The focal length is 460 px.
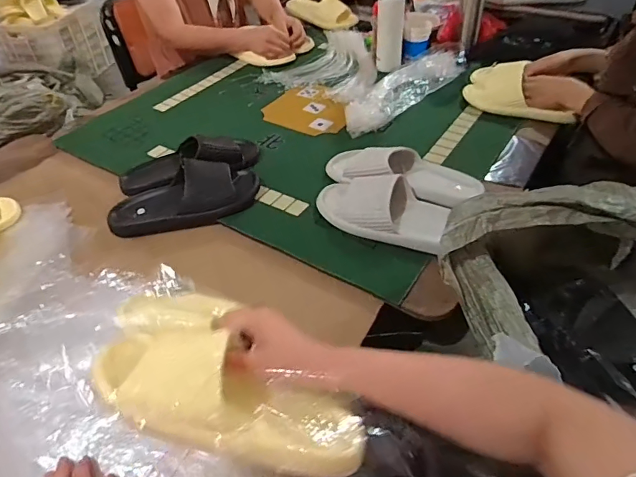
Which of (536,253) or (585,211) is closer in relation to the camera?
(585,211)

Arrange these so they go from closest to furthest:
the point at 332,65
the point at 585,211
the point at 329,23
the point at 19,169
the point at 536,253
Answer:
the point at 585,211 < the point at 536,253 < the point at 19,169 < the point at 332,65 < the point at 329,23

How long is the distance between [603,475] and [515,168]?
64.7cm

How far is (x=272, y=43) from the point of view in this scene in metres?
1.263

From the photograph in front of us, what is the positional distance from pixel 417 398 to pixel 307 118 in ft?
2.588

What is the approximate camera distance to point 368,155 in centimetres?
84.4

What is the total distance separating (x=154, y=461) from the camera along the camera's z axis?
53.0 cm

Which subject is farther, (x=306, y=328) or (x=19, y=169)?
(x=19, y=169)

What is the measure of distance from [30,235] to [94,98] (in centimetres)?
192.1

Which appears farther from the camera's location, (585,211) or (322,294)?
(322,294)

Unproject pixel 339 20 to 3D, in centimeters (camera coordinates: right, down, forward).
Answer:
(7.0, -70.8, 148.4)

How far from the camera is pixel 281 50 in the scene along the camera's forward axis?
1266 millimetres

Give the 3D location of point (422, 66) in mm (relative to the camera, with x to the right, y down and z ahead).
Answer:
(264, -437, 1172)

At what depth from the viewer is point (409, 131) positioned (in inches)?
40.14

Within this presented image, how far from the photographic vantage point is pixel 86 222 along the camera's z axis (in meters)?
0.829

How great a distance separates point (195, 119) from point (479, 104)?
2.166ft

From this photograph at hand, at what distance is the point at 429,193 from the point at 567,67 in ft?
1.642

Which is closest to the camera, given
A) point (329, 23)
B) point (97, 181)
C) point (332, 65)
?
point (97, 181)

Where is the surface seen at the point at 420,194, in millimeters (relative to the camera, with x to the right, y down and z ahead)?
(178, -78, 818)

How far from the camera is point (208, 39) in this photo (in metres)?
1.333

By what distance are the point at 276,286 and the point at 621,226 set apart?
0.471 meters

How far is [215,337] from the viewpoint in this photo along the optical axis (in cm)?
45.4

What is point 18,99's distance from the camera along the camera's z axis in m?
1.046
